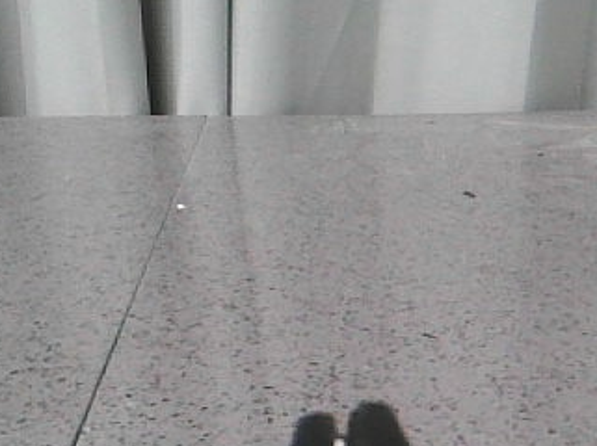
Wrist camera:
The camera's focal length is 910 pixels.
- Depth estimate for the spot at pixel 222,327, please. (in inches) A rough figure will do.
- I'd estimate 15 inches.
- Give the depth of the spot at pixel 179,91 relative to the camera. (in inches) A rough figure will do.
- I'd say 28 inches.
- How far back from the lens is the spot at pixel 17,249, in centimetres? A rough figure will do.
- Roughly 46 centimetres.
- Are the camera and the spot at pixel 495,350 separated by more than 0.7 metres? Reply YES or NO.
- NO
